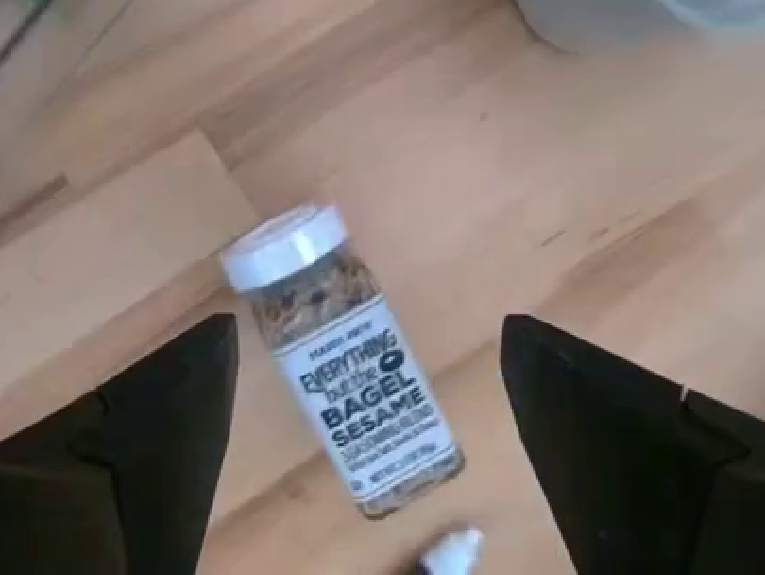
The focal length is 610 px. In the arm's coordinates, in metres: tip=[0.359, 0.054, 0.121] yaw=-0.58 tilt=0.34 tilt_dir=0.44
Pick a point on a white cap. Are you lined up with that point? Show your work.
White cap: at (282, 246)
Going straight down, the gripper lands at: (300, 282)
Gap right in the image ≈ -0.006 m
Gap up in the image ≈ 0.011 m
Image right, in the arm's axes = (cos(yaw), sin(yaw)) = (cos(-0.58), sin(-0.58)) = (0.836, -0.548)
Image up, in the arm's axes = (-sin(yaw), cos(yaw)) = (0.548, 0.836)
Move = gap right × image right + gap up × image up = -0.006 × (0.836, -0.548) + 0.011 × (0.548, 0.836) = (0.001, 0.012) m
New position = tip + move = (0.359, 0.054) + (0.001, 0.012) = (0.360, 0.066) m
Length of the move = √(0.001² + 0.012²) = 0.012 m
Lined up (within 0.02 m)? 0.012 < 0.02, so yes
